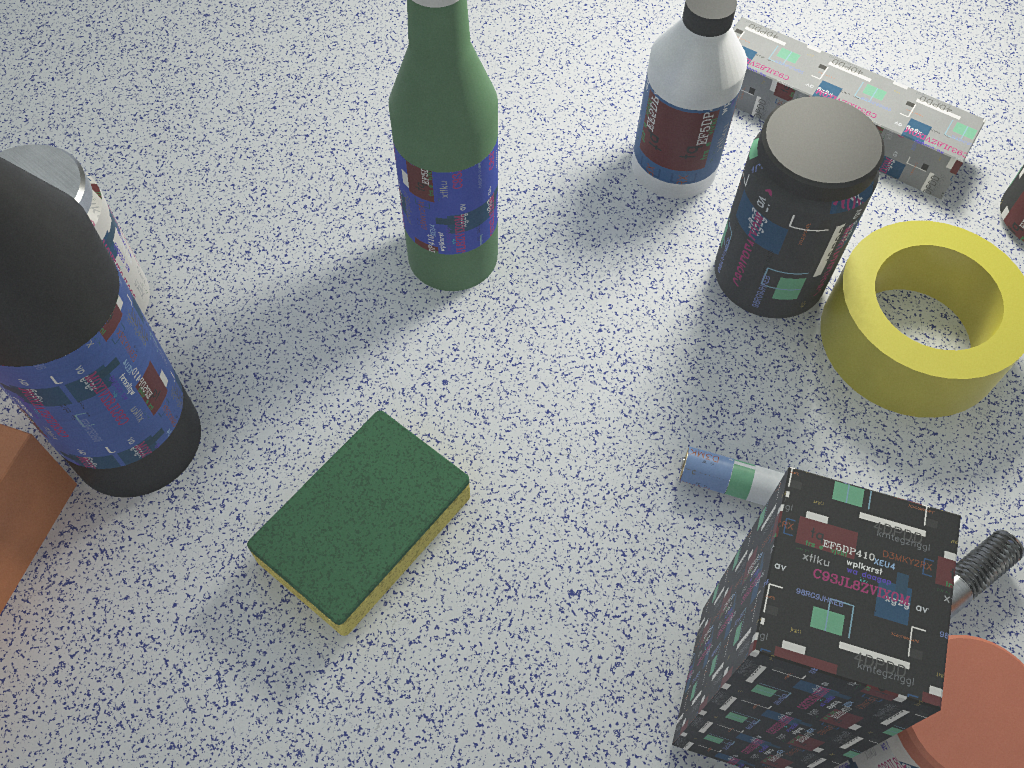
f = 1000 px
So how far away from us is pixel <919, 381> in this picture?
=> 58.2 centimetres
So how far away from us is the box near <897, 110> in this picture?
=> 68.6 centimetres
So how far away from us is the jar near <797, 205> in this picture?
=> 55.1 centimetres
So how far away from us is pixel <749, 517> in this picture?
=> 58.1 centimetres
